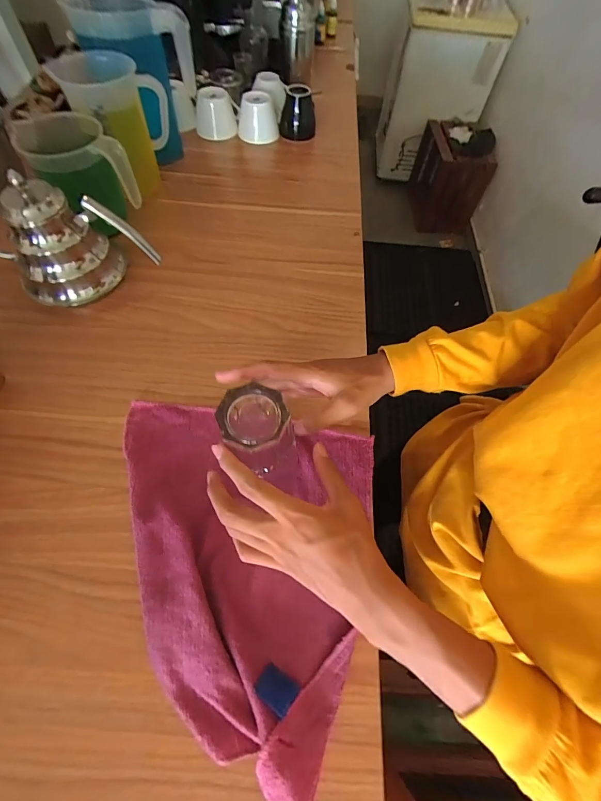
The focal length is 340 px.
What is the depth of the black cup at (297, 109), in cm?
74.7
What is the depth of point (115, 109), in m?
0.523
